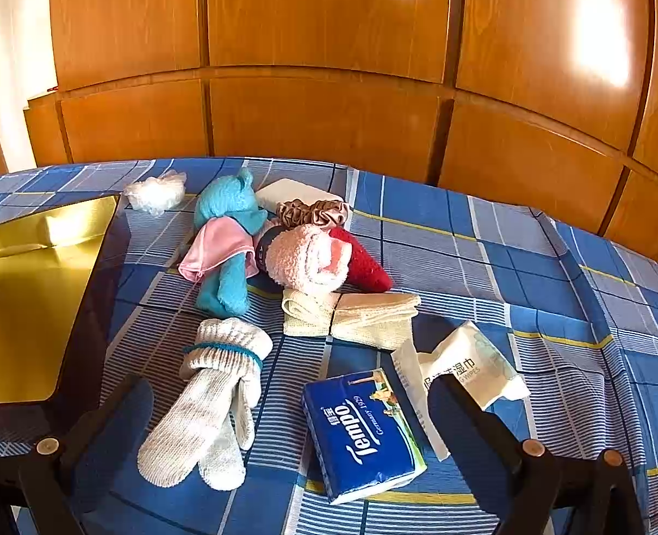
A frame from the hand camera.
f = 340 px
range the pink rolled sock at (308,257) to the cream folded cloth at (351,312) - 5 centimeters
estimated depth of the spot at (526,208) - 49 centimeters
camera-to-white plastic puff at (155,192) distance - 36 centimeters
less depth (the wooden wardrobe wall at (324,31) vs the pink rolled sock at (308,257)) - the pink rolled sock
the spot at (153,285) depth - 28 centimeters
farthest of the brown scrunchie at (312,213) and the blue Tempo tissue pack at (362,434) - the brown scrunchie
